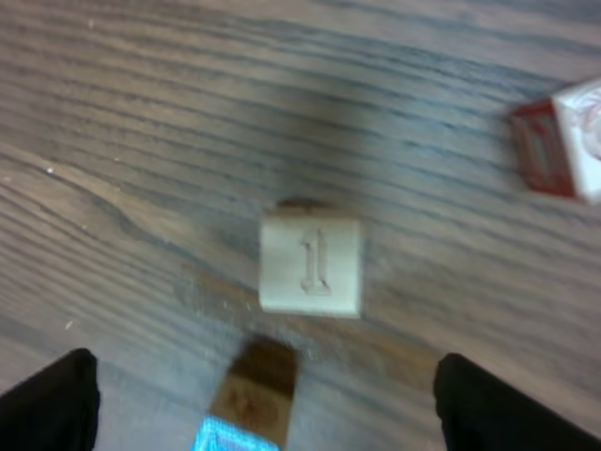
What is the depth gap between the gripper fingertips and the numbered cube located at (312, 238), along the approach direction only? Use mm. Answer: 36
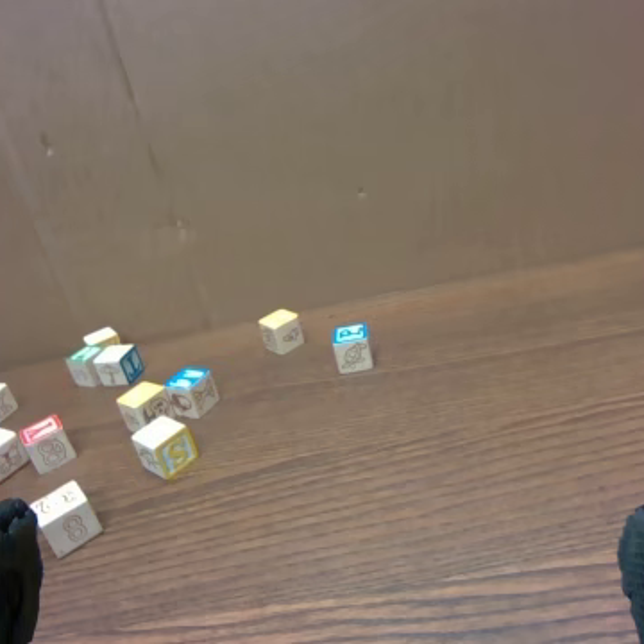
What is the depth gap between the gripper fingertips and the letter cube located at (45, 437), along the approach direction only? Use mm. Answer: 299
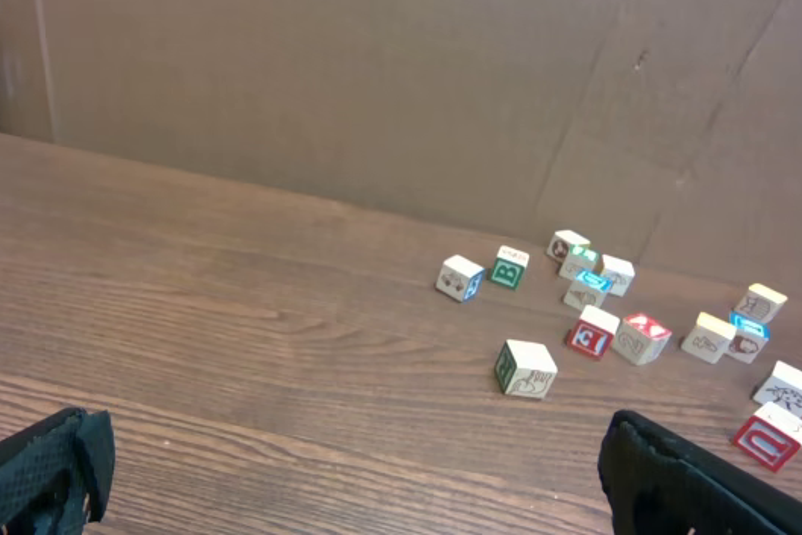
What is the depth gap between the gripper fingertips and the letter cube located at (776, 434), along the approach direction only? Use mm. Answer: 177
